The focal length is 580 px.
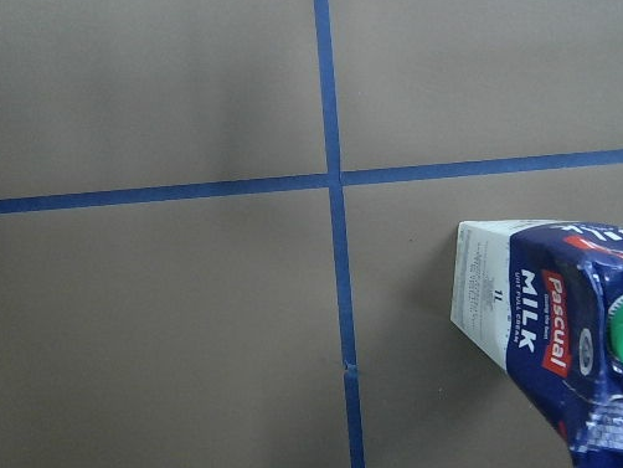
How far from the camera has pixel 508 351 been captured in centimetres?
28.7

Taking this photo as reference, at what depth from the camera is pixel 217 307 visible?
1.318 ft

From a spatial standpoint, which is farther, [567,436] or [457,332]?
[457,332]

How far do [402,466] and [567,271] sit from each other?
0.239 meters

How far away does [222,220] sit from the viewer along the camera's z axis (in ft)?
1.300

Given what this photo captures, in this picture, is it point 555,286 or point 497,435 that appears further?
point 497,435

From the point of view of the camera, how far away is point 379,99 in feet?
1.264

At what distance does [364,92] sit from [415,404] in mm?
218

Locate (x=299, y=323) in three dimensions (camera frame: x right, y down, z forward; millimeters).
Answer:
(-8, 62, 401)

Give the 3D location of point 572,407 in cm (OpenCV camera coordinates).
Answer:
(10.0, 6.7, 22.1)

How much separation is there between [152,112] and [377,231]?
0.567 feet

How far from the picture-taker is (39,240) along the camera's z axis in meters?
0.401

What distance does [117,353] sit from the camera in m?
0.406

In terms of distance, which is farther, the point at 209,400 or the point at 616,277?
the point at 209,400

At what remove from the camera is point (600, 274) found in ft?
0.695

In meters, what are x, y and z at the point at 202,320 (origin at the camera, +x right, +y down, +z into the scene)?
(-0.075, 0.060, 0.403)

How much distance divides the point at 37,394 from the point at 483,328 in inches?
12.01

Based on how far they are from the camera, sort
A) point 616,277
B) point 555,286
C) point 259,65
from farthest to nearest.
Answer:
point 259,65 > point 555,286 > point 616,277

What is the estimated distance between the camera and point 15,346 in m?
0.408

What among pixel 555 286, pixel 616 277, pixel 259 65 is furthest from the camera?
pixel 259 65

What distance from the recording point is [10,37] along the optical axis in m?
0.389

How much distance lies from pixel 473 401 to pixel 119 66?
1.094ft

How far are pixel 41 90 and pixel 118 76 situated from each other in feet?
0.173
